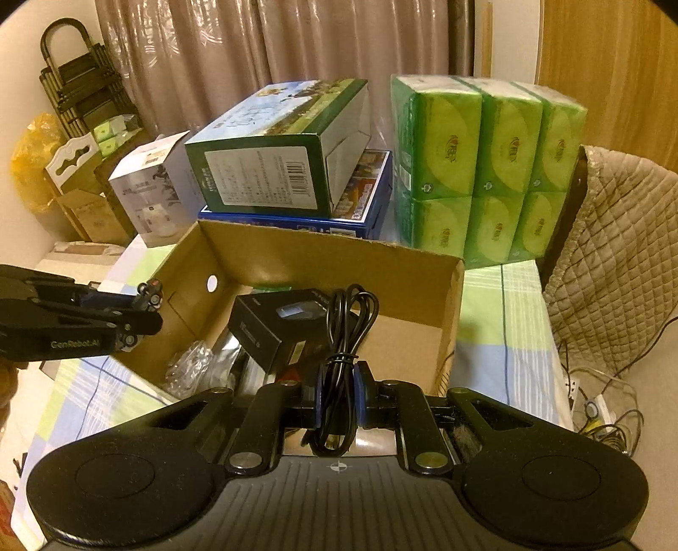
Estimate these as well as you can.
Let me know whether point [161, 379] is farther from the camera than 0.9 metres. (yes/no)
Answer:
No
